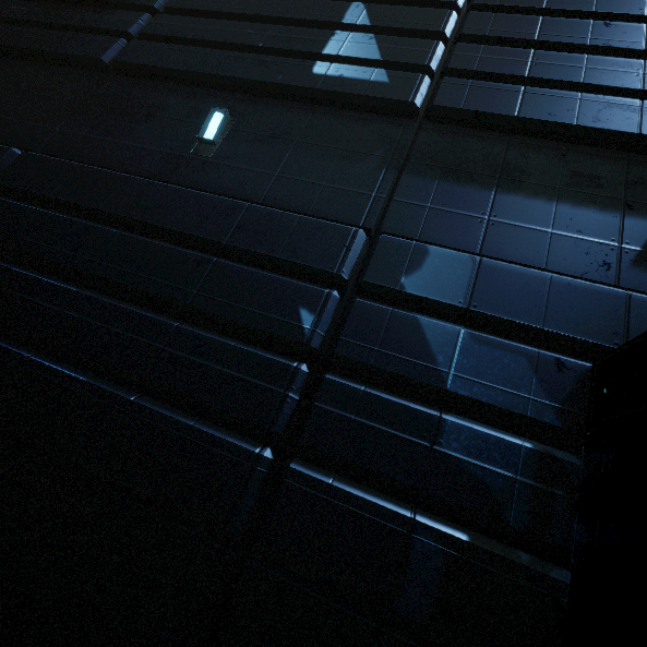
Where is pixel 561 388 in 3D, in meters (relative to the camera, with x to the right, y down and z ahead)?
(2.25, 0.62, 3.27)

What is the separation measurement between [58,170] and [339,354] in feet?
17.4

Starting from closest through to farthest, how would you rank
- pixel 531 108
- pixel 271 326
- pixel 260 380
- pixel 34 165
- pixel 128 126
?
pixel 260 380
pixel 271 326
pixel 531 108
pixel 34 165
pixel 128 126

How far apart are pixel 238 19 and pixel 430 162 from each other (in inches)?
206

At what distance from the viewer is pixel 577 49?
550 cm

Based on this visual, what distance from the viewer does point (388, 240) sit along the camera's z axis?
423cm

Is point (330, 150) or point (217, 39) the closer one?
point (330, 150)

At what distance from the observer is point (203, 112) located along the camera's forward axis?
19.9 feet

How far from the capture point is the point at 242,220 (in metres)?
4.61

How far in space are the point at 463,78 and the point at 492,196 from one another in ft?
7.70

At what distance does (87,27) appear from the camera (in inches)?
291

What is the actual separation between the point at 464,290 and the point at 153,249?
12.7ft

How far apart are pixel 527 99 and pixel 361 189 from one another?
8.92 ft

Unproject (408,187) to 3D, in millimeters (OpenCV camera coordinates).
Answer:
(1171, -1870, 4850)

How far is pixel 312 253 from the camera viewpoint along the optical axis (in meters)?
4.26

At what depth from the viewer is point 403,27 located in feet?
20.2

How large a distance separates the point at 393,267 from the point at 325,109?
3.38 meters

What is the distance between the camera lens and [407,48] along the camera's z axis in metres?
5.88

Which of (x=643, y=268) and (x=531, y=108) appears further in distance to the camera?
(x=531, y=108)

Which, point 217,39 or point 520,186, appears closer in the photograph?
point 520,186

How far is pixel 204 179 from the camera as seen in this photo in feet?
17.5

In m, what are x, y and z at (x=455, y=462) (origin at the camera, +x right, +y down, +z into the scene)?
(1.18, 1.25, 3.09)

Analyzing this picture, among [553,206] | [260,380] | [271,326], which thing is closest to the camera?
[260,380]
